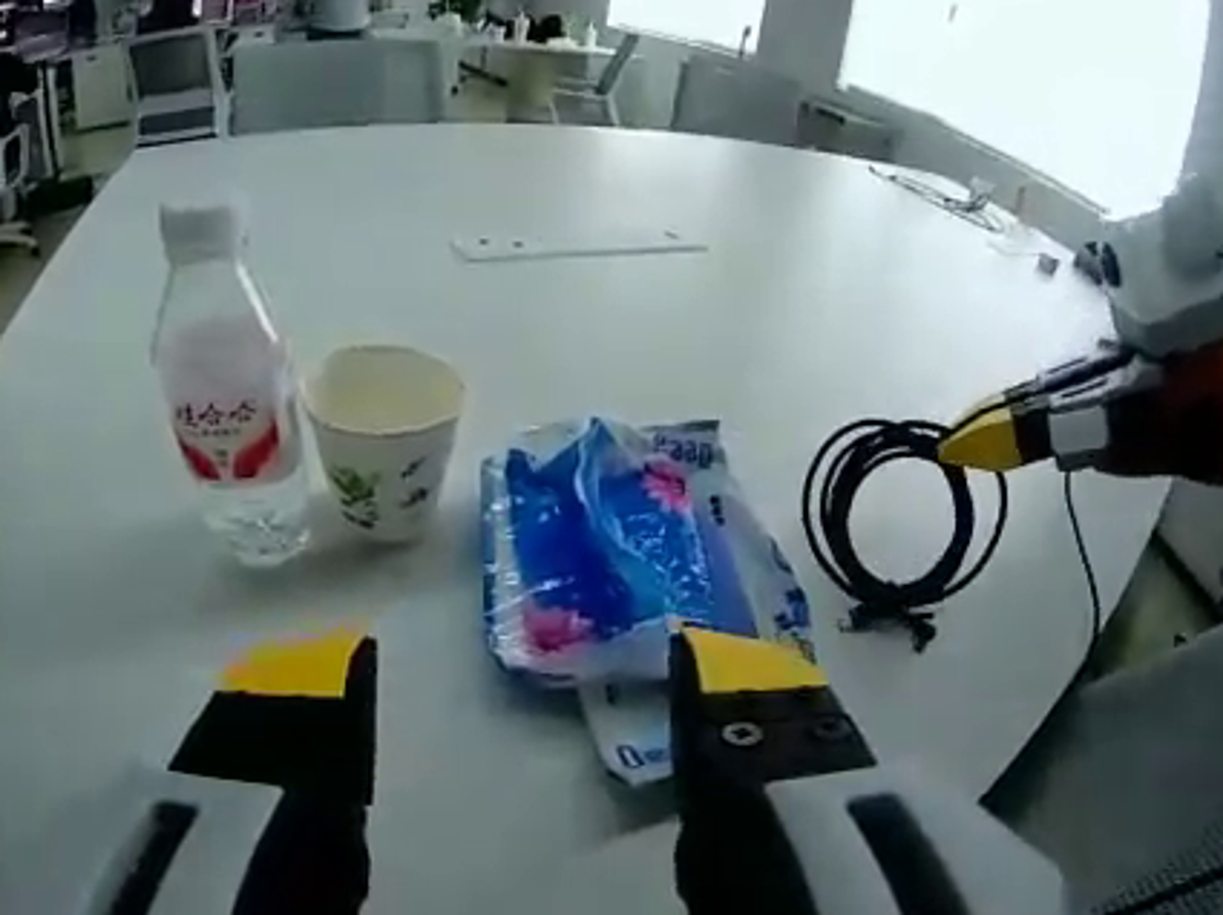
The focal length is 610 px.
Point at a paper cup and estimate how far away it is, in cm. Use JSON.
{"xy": [384, 438], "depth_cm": 24.3}
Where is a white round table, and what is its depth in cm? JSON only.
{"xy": [594, 323], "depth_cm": 49.4}
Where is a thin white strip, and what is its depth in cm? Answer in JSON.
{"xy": [579, 243], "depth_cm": 63.4}
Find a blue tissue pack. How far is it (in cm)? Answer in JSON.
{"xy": [623, 553], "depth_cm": 24.6}
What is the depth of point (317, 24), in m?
2.243
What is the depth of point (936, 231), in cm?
98.9
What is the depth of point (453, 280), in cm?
53.2
